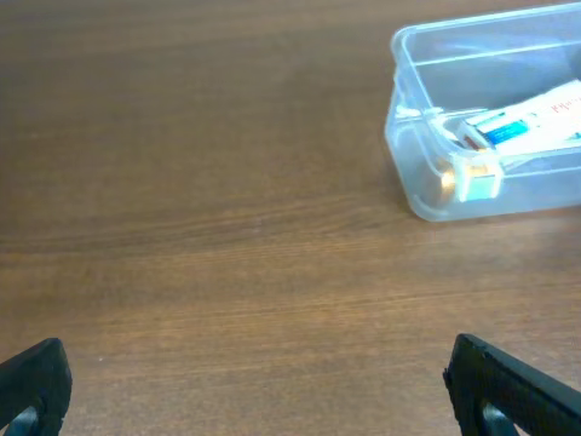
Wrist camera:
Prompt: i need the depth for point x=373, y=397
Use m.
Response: Roughly 0.269 meters

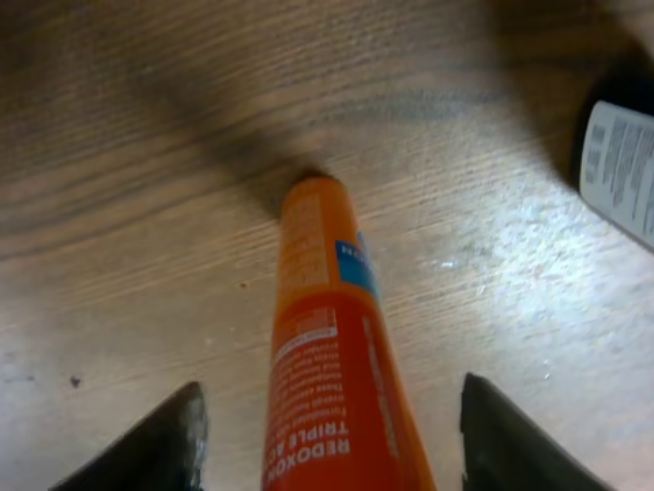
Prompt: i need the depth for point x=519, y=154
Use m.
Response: Roughly 0.163 meters

